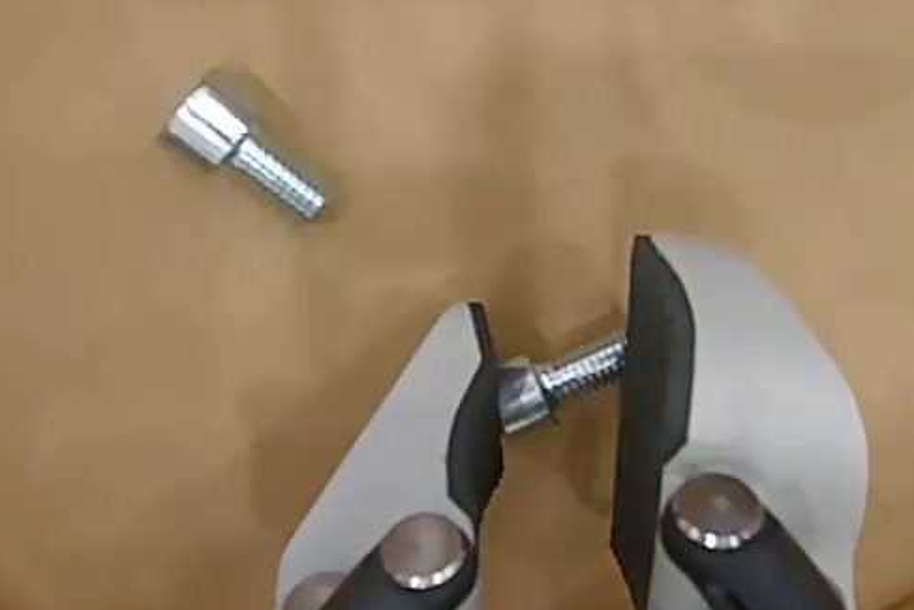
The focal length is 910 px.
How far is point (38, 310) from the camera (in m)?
0.130
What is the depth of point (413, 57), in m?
0.125
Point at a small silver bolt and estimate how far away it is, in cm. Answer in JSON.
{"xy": [213, 121], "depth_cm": 11.7}
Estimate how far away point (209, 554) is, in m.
0.141
